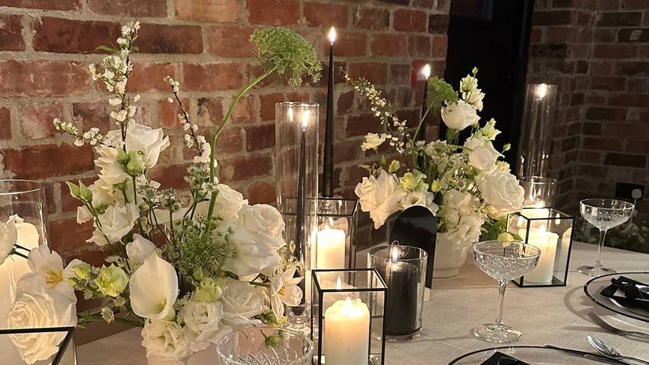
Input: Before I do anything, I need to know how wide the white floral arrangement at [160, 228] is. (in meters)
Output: approximately 0.5 m
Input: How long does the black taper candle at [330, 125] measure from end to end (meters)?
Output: approximately 0.3 m
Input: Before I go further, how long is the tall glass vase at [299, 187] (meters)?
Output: approximately 0.3 m
